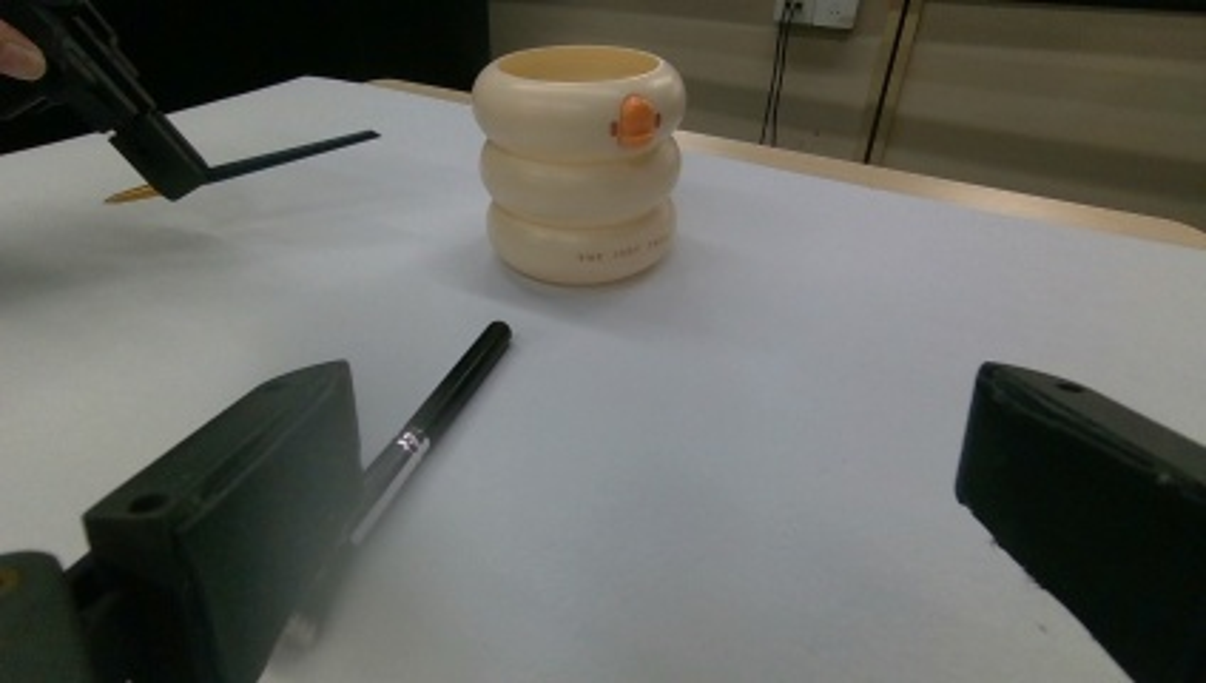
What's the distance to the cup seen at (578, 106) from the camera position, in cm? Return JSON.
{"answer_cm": 25.9}
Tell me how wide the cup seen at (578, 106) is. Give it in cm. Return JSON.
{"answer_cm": 9.5}
